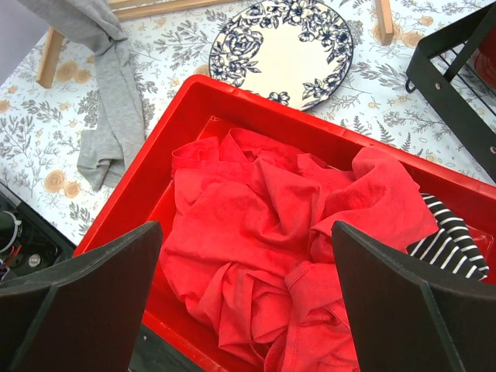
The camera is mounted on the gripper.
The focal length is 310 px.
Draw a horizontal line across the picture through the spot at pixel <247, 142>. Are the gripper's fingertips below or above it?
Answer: below
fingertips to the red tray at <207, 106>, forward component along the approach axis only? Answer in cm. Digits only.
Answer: 29.5
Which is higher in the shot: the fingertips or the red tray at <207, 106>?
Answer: the red tray at <207, 106>
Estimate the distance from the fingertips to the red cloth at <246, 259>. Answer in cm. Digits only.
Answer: 16.7
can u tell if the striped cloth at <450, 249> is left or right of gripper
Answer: right
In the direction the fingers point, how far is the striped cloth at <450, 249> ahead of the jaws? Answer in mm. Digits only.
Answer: 49
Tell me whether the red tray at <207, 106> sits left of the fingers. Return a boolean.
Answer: true
